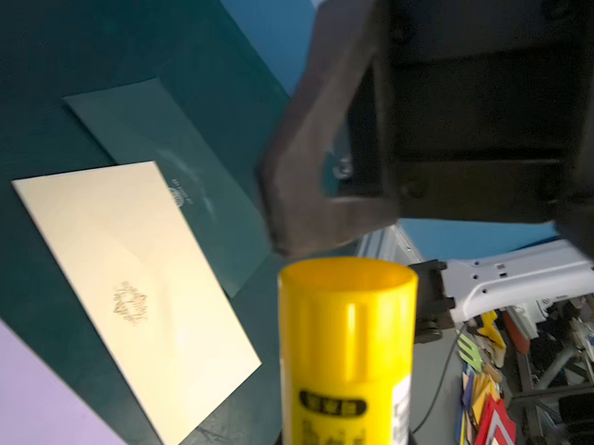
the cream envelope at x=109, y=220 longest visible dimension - 8.6 in.
